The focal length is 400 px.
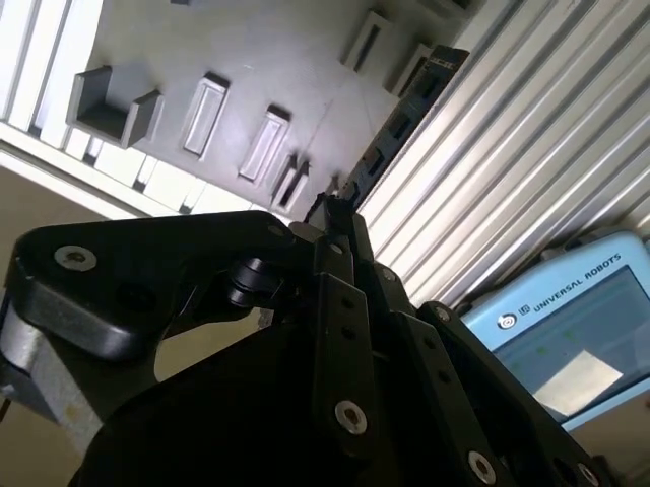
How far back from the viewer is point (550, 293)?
1.114ft

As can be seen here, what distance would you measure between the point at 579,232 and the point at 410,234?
151 millimetres

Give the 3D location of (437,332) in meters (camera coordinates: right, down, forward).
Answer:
(0.028, 0.022, 0.098)

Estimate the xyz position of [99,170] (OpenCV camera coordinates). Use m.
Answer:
(-0.175, -0.056, 0.311)

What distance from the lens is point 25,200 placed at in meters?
0.322

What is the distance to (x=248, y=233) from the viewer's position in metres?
0.103

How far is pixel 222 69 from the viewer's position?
27.0 centimetres

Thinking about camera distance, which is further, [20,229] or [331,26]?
[20,229]

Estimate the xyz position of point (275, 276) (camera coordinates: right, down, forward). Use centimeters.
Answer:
(-1.3, 0.9, 10.6)

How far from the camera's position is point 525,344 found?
1.223 ft

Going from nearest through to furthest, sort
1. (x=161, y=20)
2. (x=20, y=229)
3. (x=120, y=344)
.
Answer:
1. (x=120, y=344)
2. (x=161, y=20)
3. (x=20, y=229)

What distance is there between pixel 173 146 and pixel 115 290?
0.819 feet

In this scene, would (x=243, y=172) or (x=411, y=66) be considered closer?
(x=411, y=66)

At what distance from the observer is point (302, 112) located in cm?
28.6

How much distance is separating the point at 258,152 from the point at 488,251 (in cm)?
21.9

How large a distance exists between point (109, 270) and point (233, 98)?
0.234m

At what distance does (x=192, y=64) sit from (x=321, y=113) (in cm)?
9.3

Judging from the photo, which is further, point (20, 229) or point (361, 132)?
point (20, 229)

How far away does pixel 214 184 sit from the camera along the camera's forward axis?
0.312 m

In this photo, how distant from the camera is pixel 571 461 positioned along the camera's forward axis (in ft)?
0.252

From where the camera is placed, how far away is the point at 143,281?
0.242 feet

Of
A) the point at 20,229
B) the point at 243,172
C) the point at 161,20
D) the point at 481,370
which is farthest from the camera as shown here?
the point at 20,229

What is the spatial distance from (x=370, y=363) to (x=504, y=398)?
36 mm
